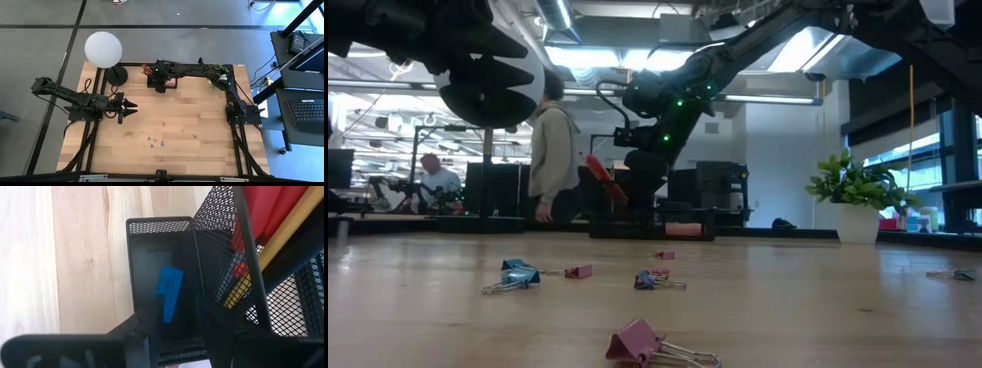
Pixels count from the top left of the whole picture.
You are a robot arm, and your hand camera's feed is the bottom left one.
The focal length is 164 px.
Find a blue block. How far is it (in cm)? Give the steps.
Location: (169, 291)
Opposite edges: (156, 292), (177, 297)
Size in pixels = sqrt((177 - 156)^2 + (297 - 292)^2) = 22 px
Actual size ≈ 2.0 cm
Depth = focal length * actual size / size in pixels = 164 * 2.0 / 22 = 14.9 cm
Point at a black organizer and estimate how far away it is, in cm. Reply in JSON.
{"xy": [157, 227], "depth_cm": 14.0}
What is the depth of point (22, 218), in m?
0.143
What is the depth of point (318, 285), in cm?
16.2
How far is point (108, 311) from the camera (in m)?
0.145
